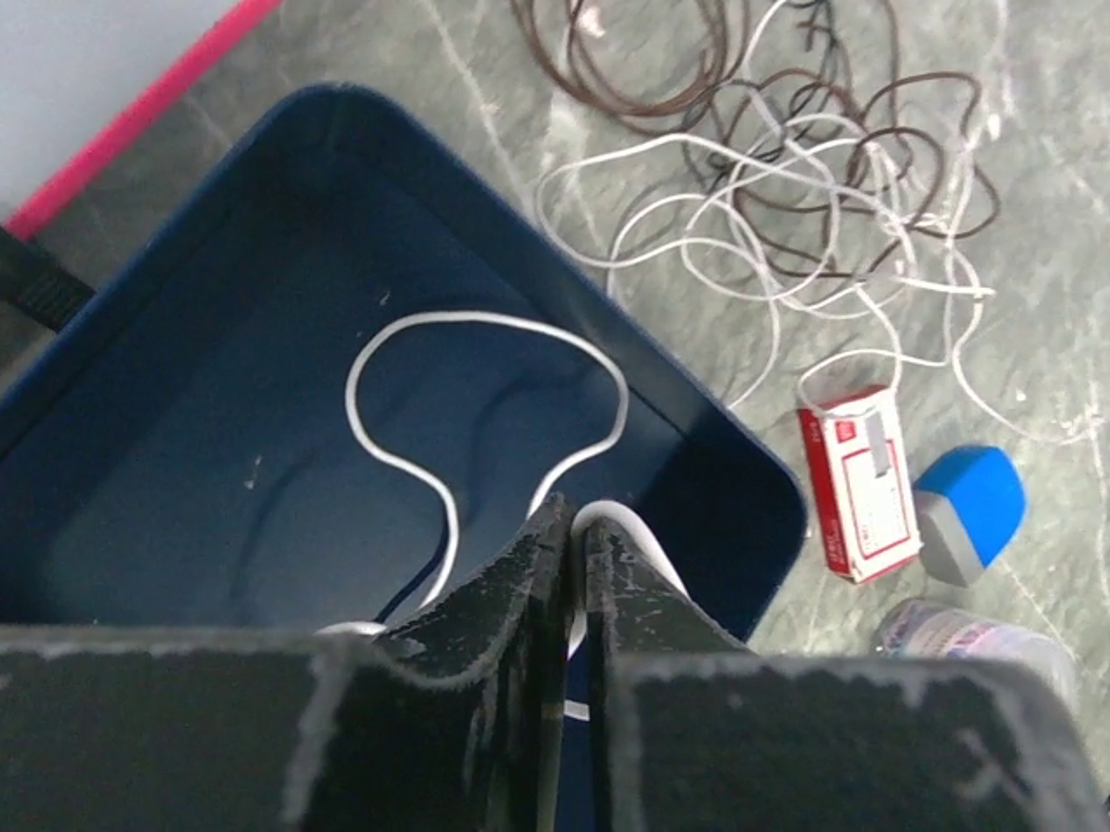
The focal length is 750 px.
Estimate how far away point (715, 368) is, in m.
0.28
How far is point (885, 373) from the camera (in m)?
0.31
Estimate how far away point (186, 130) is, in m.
0.21
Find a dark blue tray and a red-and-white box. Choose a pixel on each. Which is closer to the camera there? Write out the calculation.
Dark blue tray: pixel (162, 493), depth ≈ 20.6 cm
Red-and-white box: pixel (861, 481), depth ≈ 29.0 cm
Comparison: 20.6 < 29.0
Closer to the camera: dark blue tray
